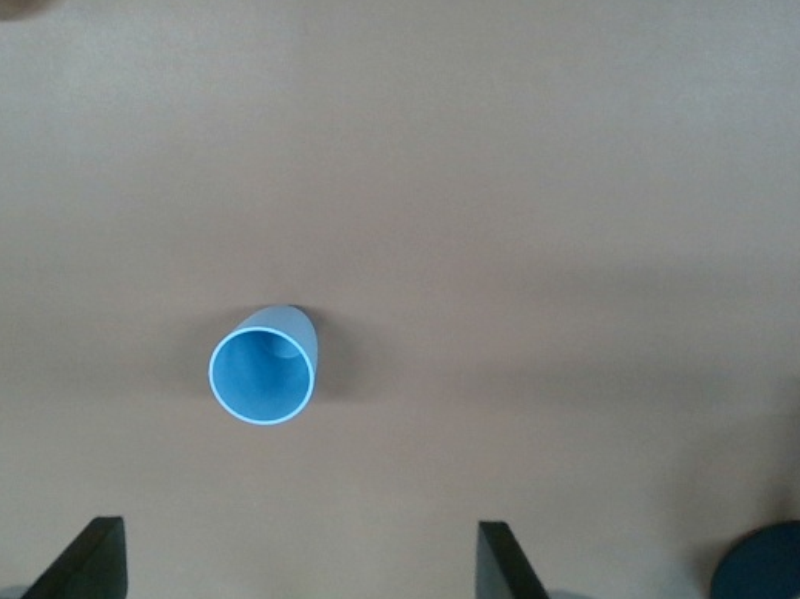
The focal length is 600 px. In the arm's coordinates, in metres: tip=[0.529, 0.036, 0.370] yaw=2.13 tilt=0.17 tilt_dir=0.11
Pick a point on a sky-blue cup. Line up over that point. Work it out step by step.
Sky-blue cup: at (261, 368)
Where the gripper would land: (360, 272)
Gap right in the picture ≈ -0.084 m
Gap up in the picture ≈ -0.077 m
Picture right, in the arm's axes = (cos(yaw), sin(yaw)) = (cos(2.13), sin(2.13)) = (-0.531, 0.848)
Picture up, in the arm's axes = (-sin(yaw), cos(yaw)) = (-0.848, -0.531)
Move = gap right × picture right + gap up × picture up = -0.084 × (-0.531, 0.848) + (-0.077) × (-0.848, -0.531) = (0.110, -0.030) m
Target = tip + move = (0.529, 0.036) + (0.110, -0.030) = (0.639, 0.006) m
Distance to move = √(0.110² + (-0.030)²) = 0.114 m
Already lined up (within 0.02 m)? 0.114 ≥ 0.02, so no
